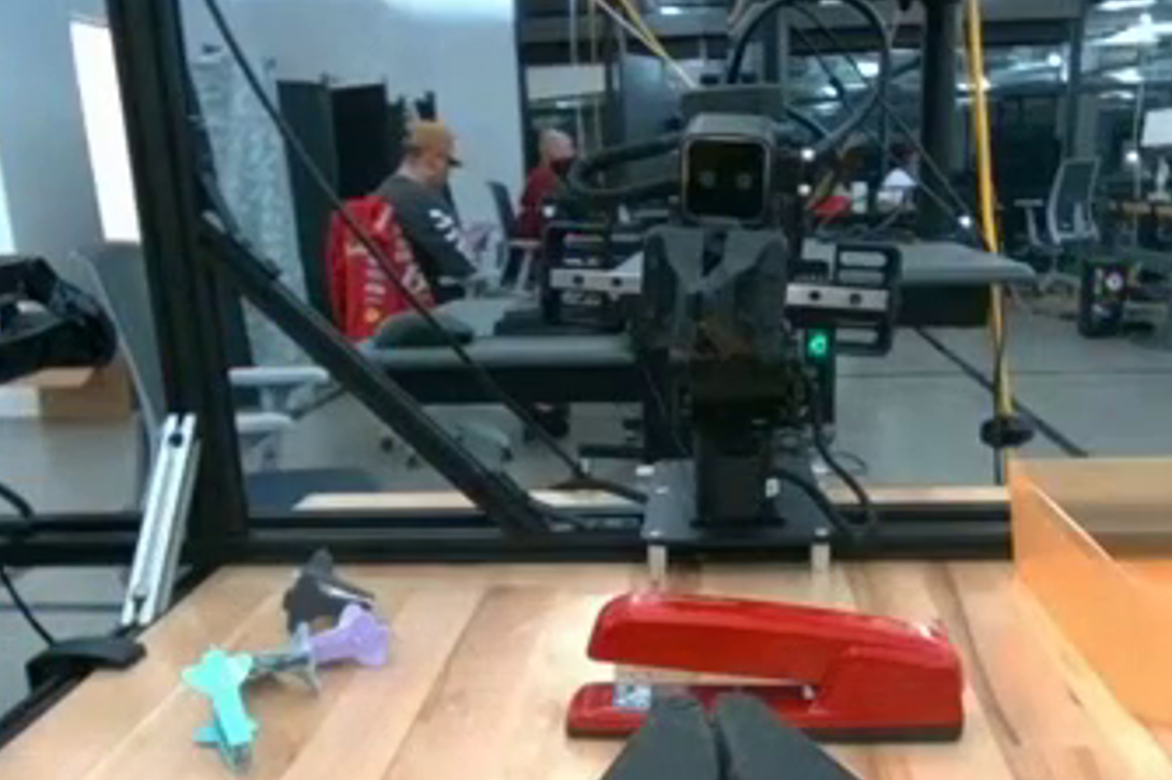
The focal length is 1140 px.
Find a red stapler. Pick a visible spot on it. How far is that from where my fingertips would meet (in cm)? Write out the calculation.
Where the fingertips would meet: pixel (713, 747), depth ≈ 10.9 cm
Red stapler: pixel (858, 669), depth ≈ 51.4 cm
Forward = object depth - fingertip depth = 51.4 - 10.9 = 40.5 cm
Right of the fingertips ≈ 10.5 cm
Down from the fingertips ≈ 3.4 cm
Straight-line distance = √(forward² + right² + down²) = √(40.5² + 10.5² + 3.4²) = 42.0 cm
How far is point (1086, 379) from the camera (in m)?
4.952
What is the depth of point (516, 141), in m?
5.061
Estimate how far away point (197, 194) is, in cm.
72.0
